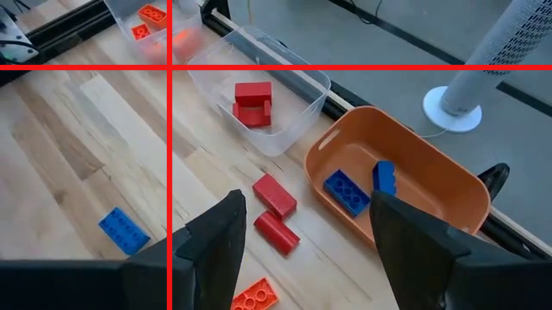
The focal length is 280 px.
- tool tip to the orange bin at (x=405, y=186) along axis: 27.4cm
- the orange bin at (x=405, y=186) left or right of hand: right
